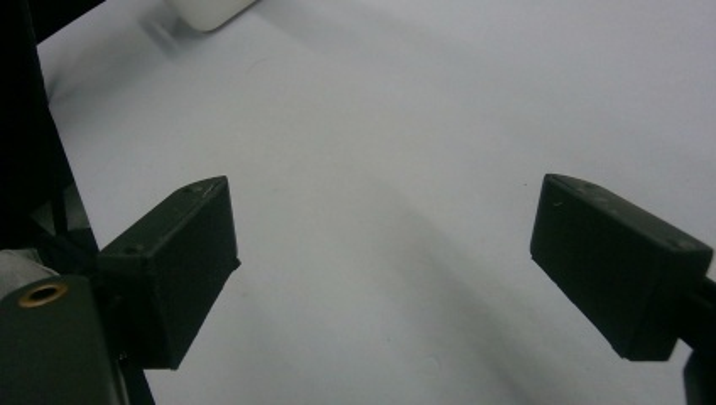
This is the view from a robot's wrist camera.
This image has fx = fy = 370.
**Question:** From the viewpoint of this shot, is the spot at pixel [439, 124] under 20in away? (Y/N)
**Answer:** Y

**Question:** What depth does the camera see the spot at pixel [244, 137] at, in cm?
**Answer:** about 24.4cm

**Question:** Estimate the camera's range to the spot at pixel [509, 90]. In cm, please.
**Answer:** about 20.2cm

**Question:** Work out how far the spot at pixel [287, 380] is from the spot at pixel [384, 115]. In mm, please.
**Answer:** about 149mm

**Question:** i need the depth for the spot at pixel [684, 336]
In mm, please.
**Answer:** about 67mm

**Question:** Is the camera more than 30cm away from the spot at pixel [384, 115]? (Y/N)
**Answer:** N

